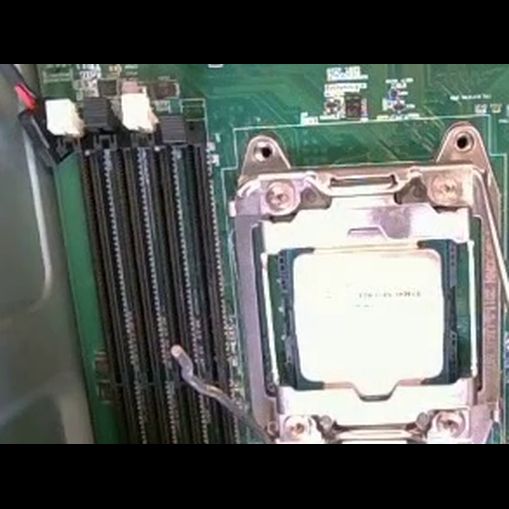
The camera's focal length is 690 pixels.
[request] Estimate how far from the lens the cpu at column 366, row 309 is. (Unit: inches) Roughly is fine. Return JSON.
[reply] {"value_in": 8}
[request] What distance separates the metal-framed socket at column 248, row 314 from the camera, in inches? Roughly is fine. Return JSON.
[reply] {"value_in": 8}
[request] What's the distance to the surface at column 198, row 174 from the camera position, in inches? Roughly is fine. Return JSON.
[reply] {"value_in": 8}
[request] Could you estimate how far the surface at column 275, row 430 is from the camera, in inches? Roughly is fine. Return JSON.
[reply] {"value_in": 8}
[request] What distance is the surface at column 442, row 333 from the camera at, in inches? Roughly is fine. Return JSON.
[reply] {"value_in": 8}
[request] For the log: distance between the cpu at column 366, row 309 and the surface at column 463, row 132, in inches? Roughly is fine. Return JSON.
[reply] {"value_in": 2}
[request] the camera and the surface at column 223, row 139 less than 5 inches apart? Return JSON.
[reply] {"value": false}
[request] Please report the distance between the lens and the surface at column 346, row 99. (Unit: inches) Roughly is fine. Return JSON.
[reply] {"value_in": 8}
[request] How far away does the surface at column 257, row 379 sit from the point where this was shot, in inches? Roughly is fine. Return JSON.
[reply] {"value_in": 8}
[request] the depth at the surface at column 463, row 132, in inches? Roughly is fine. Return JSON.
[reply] {"value_in": 7}
